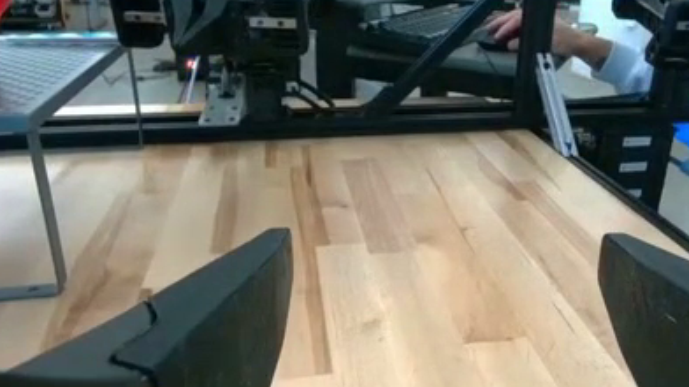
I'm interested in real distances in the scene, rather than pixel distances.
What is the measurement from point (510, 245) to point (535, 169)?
121mm

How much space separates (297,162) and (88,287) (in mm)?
196

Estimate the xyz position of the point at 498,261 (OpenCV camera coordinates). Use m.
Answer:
(0.101, 0.044, 0.368)

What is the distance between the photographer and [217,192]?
0.448 meters

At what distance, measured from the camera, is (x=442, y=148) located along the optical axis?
51.3cm

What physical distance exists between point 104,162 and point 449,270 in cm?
30.6

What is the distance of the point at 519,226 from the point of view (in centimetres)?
40.4

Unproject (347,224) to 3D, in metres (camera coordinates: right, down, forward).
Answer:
(0.003, 0.021, 0.410)

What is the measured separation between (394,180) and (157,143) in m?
0.231

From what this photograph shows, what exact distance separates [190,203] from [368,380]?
21.0 centimetres

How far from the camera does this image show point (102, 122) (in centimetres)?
57.3

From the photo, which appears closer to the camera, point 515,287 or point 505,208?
point 515,287

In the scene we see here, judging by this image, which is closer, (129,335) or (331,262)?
(129,335)

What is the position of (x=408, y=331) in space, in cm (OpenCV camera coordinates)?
(3.6, 7.6, 31.8)

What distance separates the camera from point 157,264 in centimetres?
37.2

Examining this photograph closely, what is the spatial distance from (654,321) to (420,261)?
0.946 ft

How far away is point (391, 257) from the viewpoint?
37.5 cm

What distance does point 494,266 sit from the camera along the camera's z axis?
1.202 feet

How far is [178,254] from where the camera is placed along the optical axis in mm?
382

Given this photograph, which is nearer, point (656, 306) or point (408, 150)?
point (656, 306)

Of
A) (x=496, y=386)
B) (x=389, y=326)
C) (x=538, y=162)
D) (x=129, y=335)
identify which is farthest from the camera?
(x=538, y=162)

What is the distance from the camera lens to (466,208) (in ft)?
1.391

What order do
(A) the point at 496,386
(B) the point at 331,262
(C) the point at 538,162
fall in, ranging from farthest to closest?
(C) the point at 538,162, (B) the point at 331,262, (A) the point at 496,386
